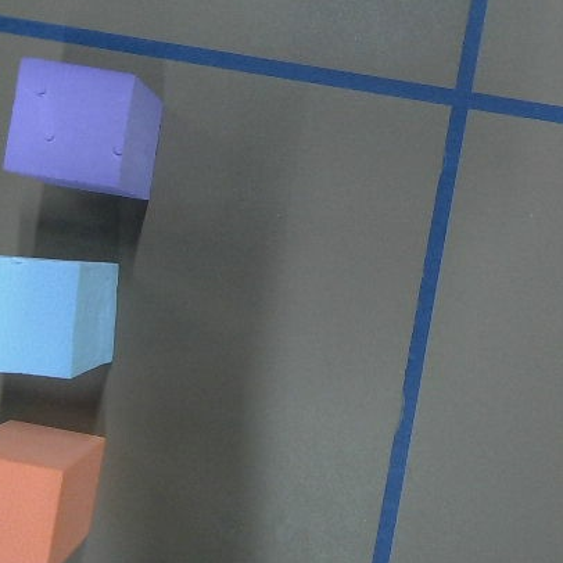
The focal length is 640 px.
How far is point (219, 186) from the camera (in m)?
0.393
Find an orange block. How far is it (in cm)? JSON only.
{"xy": [22, 480], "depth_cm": 32.7}
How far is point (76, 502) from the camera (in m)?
0.358
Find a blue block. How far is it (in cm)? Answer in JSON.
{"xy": [40, 315], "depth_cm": 31.1}
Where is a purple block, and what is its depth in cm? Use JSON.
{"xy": [83, 131], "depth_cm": 33.1}
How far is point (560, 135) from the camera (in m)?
0.391
